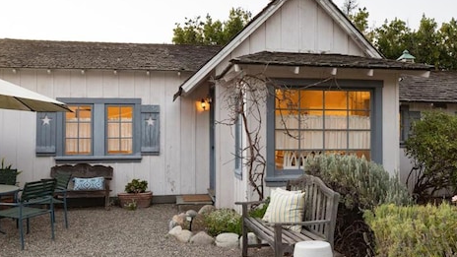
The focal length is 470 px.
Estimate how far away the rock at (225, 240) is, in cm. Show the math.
Endpoints: (214, 240), (239, 240)
Actual size ≈ 37.7 cm
Size in the image = 239 - 214 = 25 px
Depth = focal length × actual size / size in the image = 470 × 37.7 / 25 = 708.8 cm
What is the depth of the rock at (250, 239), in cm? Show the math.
Endpoints: (239, 240), (260, 240)
Actual size ≈ 32.0 cm
Size in the image = 260 - 239 = 21 px
Depth = focal length × actual size / size in the image = 470 × 32.0 / 21 = 716.2 cm
